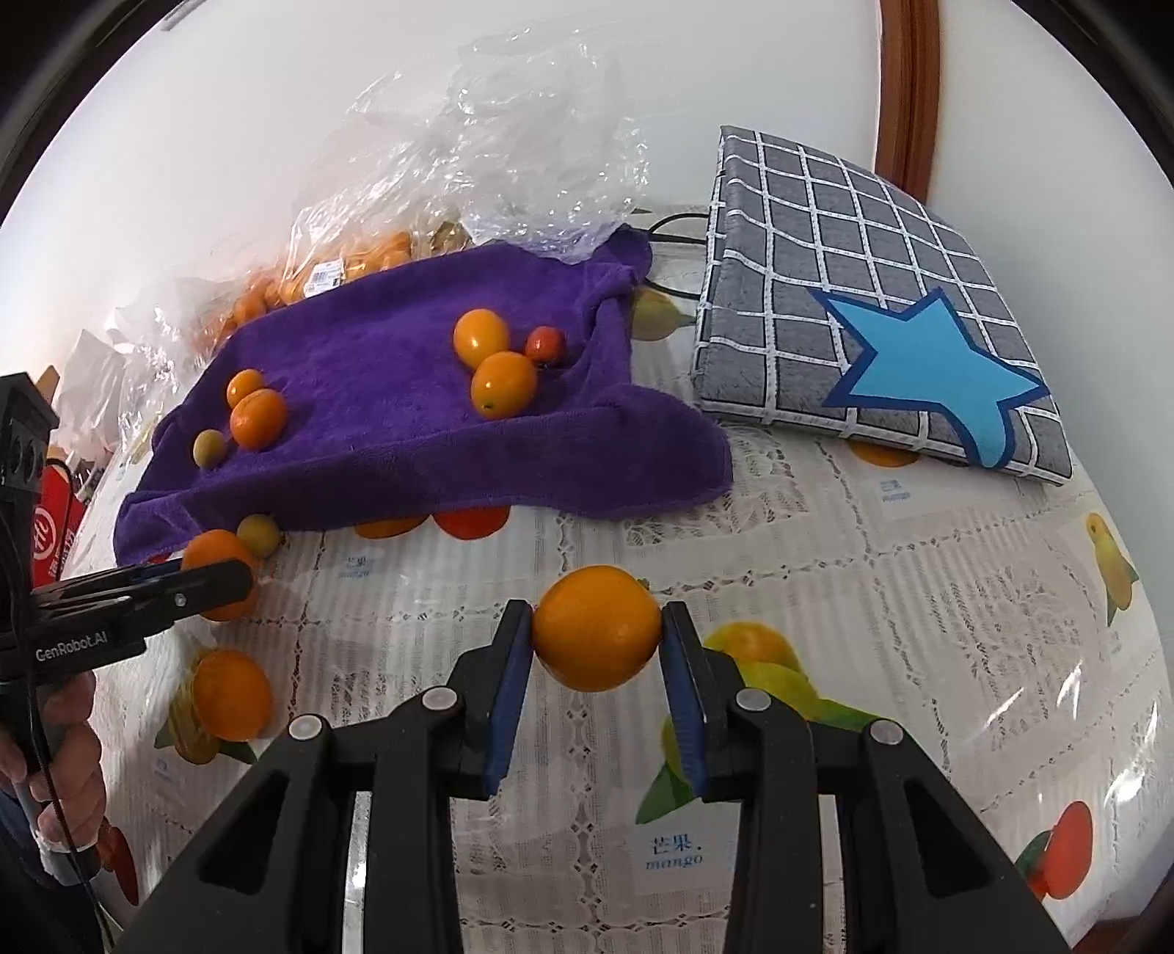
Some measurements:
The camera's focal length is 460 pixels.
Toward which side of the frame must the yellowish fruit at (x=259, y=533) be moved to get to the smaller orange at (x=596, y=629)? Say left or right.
right
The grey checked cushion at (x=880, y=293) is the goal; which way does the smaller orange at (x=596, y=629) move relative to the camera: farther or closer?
farther
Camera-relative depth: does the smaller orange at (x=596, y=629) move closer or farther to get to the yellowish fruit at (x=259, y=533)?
farther
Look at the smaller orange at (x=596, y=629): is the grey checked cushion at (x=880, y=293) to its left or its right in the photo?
right
